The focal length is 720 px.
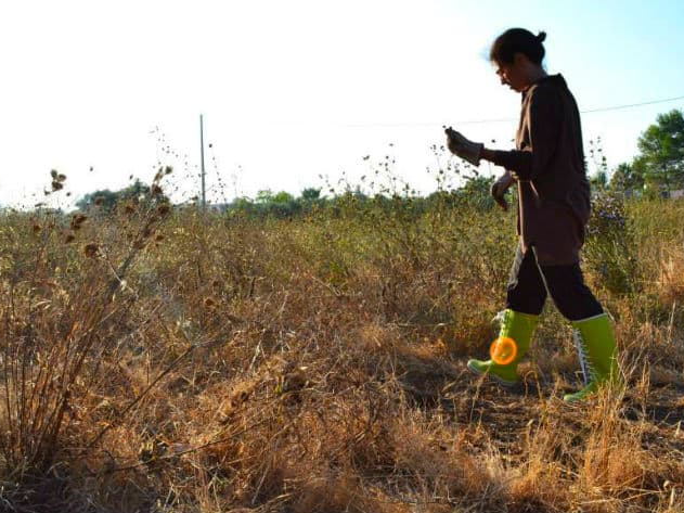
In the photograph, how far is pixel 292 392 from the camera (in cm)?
233

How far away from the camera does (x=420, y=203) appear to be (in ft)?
17.3

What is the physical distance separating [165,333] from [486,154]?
67.0 inches

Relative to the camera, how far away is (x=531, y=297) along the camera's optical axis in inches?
133

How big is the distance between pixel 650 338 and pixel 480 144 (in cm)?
163

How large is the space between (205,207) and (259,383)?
3.75m

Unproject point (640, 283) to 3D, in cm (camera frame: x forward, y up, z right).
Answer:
(491, -19, 204)

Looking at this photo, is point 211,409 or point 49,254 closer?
point 211,409

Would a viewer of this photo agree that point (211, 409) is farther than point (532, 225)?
No

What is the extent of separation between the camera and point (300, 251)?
542cm

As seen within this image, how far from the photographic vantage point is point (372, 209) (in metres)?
5.29

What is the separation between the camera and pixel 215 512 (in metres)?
2.00

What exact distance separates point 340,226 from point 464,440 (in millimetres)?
3129

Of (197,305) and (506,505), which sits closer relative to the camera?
(506,505)

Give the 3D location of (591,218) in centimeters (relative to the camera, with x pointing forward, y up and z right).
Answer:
(513, 27, 179)

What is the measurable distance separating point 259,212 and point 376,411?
4.22 m

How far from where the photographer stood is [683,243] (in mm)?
5772

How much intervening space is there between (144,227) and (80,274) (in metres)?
0.55

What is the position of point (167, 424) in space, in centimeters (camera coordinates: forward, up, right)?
(254, -60, -62)

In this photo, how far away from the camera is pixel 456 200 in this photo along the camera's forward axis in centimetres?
508

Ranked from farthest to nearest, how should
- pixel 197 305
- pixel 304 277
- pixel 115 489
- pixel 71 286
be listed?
pixel 304 277 > pixel 197 305 > pixel 71 286 > pixel 115 489

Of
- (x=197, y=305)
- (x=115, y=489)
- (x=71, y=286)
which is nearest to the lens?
(x=115, y=489)

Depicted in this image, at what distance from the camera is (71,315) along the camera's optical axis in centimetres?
234
